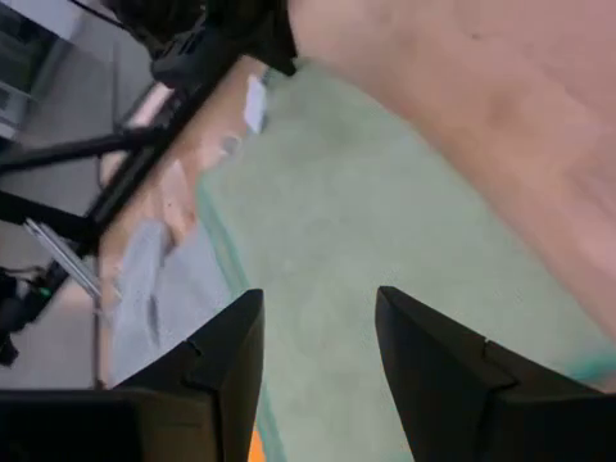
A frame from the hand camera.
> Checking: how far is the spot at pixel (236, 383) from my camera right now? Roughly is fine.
around 7 centimetres
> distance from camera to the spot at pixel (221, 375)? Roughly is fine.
around 6 centimetres
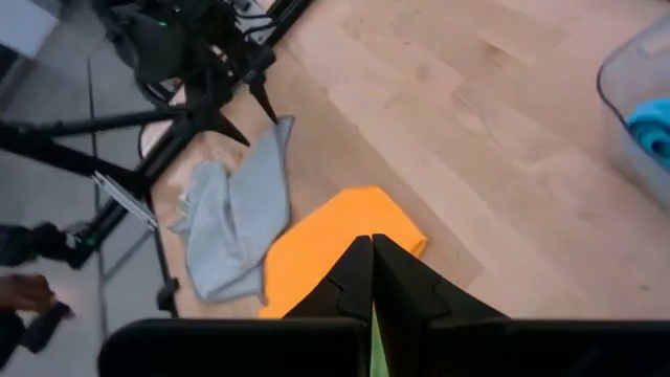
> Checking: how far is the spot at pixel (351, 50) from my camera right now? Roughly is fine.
around 54 centimetres
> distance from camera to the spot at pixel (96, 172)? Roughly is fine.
around 66 centimetres
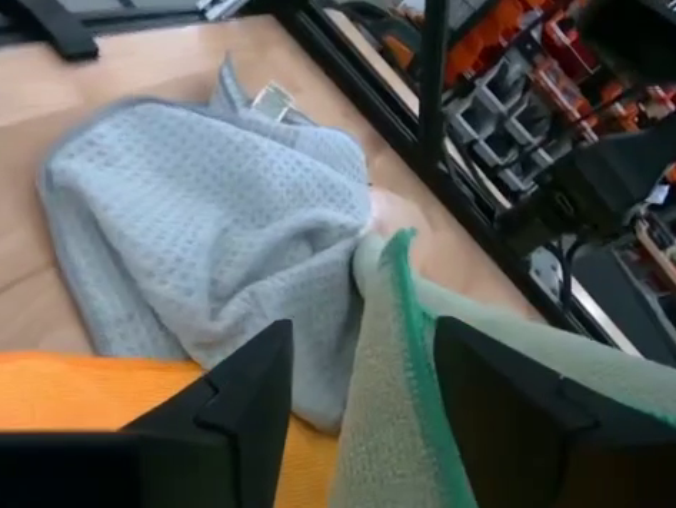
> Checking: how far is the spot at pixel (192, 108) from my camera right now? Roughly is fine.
around 28 centimetres
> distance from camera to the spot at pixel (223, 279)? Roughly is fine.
around 23 centimetres
